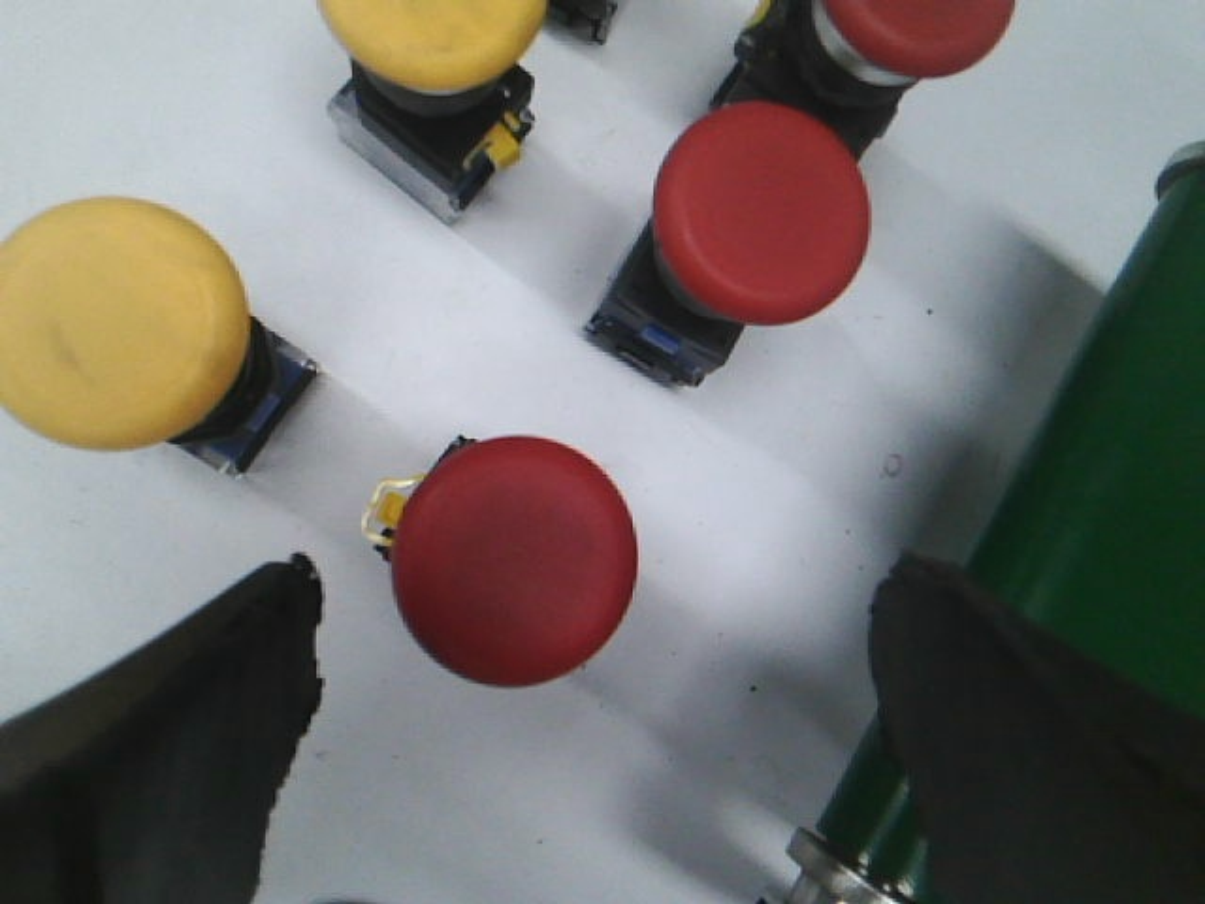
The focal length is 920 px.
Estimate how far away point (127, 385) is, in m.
0.135
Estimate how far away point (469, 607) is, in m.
0.139
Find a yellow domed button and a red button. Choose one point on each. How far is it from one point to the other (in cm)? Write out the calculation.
Yellow domed button: pixel (123, 300), depth: about 13.7 cm
Red button: pixel (513, 556), depth: about 14.1 cm
Gap across the image: about 6.8 cm
Depth gap = 14.1 - 13.7 = 0.4 cm
Straight-line distance = sqrt(gap across the image^2 + depth gap^2) = sqrt(6.8^2 + 0.4^2) = 6.8 cm
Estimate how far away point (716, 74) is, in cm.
23.7
